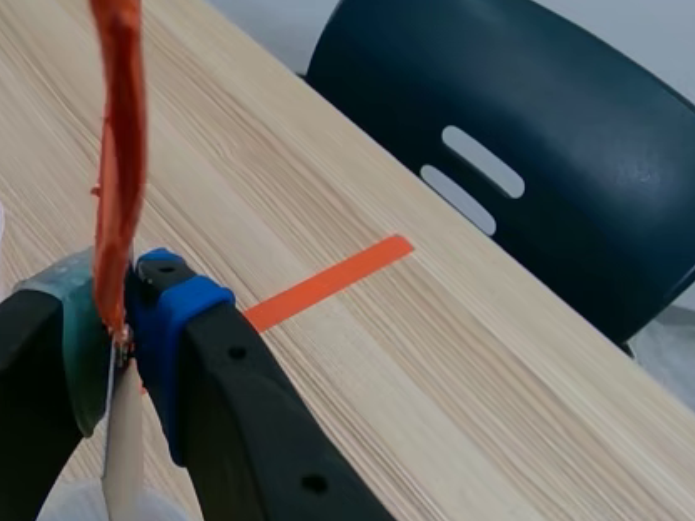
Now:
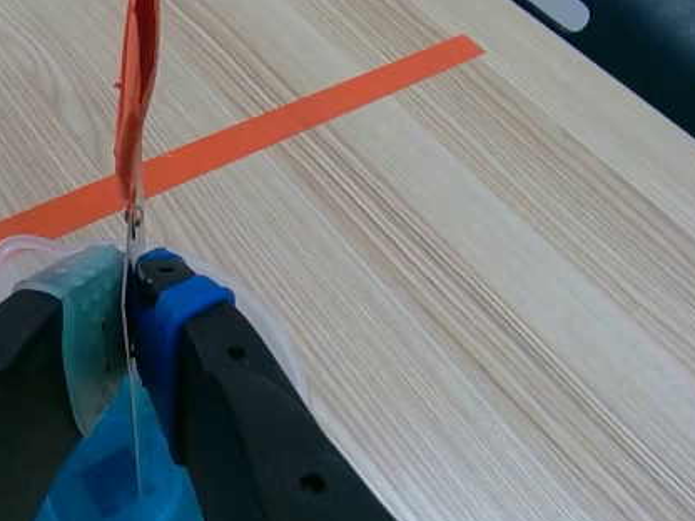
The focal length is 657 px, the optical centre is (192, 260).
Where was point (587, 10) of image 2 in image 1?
[523, 182]
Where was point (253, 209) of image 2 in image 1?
hidden
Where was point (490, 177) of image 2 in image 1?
[409, 365]
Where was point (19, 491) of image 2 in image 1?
on the gripper
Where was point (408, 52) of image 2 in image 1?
[350, 254]
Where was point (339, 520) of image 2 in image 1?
on the gripper
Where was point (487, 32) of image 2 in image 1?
[418, 230]
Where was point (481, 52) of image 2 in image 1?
[412, 249]
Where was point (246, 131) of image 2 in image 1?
hidden
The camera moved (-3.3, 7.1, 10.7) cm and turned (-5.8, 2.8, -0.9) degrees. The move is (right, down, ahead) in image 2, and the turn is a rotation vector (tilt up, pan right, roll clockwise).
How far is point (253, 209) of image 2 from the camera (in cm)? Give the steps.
Same point in image 1: hidden, so can't triangulate
Estimated depth ≈ 30.8 cm
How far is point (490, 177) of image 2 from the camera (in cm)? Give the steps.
Same point in image 1: (409, 365)
Lens distortion: small
Without the rotation = (409, 365) rotated by (5.8, -2.8, 0.9) degrees = (371, 300)
Parallax in y = 300 - 177 = 123 px
Pixels from centre = 300 - 260 = 40 px
Depth = (focal length × move down - pixels from centre × move ahead) / parallax = (657 × 7.1 - 40 × 10.7) / 123 = (4664.7 - 428) / 123 = 4236.7 / 123 = 34.4 cm
